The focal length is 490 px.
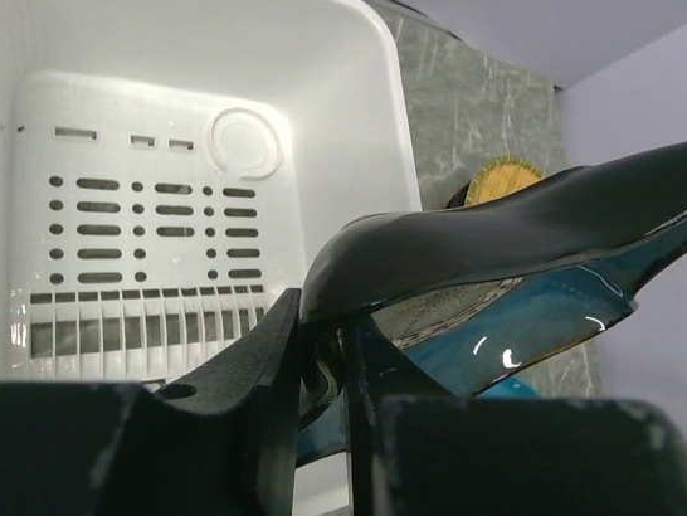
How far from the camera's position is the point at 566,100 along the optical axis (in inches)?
32.89

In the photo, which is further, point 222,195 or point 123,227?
point 222,195

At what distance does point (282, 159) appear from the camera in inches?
18.56

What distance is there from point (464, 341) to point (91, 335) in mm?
273

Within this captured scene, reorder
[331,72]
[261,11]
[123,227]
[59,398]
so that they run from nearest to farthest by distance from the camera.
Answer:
[59,398]
[261,11]
[123,227]
[331,72]

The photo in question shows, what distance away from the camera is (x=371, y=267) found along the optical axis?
0.366ft

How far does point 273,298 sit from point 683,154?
1.144ft

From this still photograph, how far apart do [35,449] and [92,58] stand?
1.375 ft

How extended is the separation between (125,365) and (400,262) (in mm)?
316

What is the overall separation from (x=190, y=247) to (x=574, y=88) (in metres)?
0.72

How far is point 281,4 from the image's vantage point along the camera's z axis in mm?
349

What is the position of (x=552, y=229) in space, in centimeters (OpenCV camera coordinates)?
(5.6, -0.8, 13.0)

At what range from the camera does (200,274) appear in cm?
41.0

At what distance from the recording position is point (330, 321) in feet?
0.36

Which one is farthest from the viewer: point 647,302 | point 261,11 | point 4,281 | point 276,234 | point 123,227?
point 647,302

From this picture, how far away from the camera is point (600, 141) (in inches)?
30.75

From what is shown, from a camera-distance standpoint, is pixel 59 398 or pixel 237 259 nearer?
pixel 59 398

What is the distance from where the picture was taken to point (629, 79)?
74.6 cm

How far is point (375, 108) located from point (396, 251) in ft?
0.97

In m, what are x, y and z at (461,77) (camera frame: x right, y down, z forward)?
(0.167, -0.256, 0.688)

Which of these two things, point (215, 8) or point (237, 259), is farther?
point (237, 259)

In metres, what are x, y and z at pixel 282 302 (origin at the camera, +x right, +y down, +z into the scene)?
(-0.016, 0.012, 0.131)

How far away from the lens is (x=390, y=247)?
116 mm
